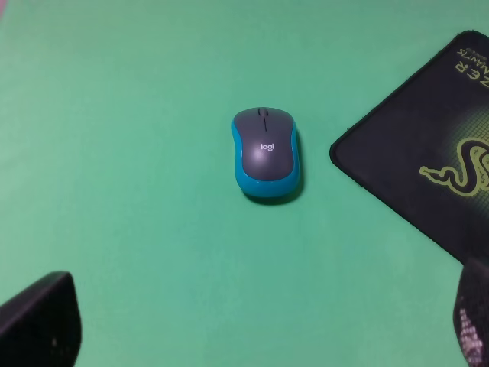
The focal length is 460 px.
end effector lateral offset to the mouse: 1.2 centimetres to the right
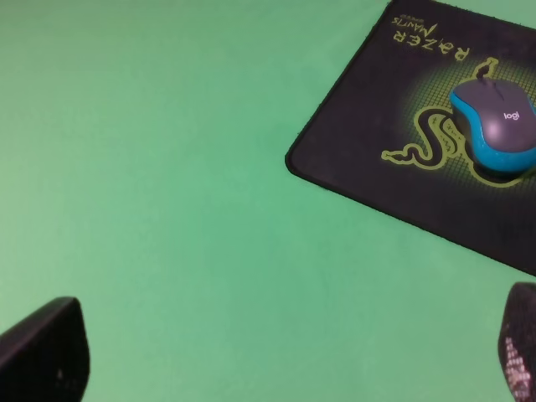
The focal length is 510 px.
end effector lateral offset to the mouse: 16.9 centimetres to the right
